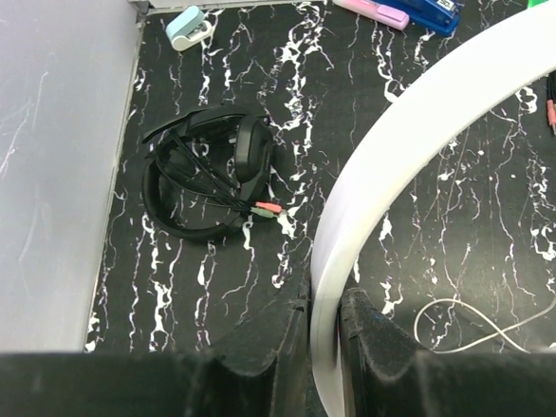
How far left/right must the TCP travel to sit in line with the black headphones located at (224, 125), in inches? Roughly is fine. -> Measured left/right from the fingertips, the black headphones located at (224, 125) sits 5 inches left.
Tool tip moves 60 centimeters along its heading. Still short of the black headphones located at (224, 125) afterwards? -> no
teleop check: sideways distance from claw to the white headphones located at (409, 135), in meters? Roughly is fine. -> The left-right offset of the white headphones located at (409, 135) with respect to the end effector is 0.02 meters right.
